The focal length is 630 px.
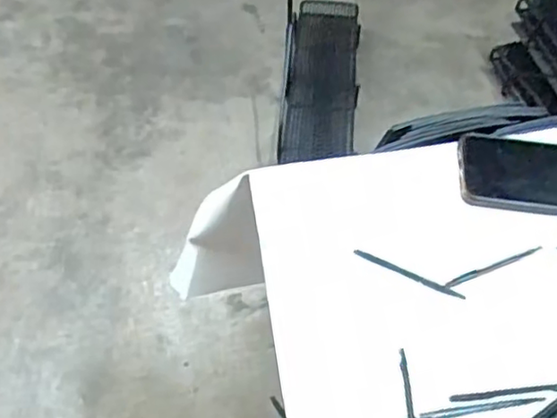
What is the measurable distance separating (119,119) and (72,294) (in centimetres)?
48.5

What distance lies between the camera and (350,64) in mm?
1578

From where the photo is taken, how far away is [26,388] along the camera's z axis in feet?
3.519

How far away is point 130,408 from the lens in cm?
105.8

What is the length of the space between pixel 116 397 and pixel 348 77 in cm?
92.0

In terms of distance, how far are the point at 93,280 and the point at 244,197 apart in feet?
2.205

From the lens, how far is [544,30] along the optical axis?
1.498 m

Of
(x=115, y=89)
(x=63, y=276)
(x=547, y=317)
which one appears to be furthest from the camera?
(x=115, y=89)

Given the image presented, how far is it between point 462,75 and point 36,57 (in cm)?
109.1

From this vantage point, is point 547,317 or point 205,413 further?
point 205,413

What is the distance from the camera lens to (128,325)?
114.3 centimetres

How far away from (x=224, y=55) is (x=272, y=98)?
179 millimetres

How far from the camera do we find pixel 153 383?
1.086 m

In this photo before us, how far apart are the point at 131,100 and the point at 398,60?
2.336 ft

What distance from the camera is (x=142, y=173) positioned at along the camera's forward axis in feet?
4.514

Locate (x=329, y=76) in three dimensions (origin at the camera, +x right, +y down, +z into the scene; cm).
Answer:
(12.9, -33.2, 156.1)

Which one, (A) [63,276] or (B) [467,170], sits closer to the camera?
(B) [467,170]

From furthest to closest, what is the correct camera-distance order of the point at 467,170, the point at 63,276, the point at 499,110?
the point at 63,276
the point at 499,110
the point at 467,170

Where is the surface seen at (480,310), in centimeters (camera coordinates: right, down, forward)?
(15.2, 7.6, 47.5)

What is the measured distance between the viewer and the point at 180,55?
62.72 inches

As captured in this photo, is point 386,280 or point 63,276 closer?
point 386,280

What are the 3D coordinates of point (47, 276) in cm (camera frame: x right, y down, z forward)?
(-41.8, 12.0, 117.6)

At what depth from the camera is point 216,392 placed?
3.503ft
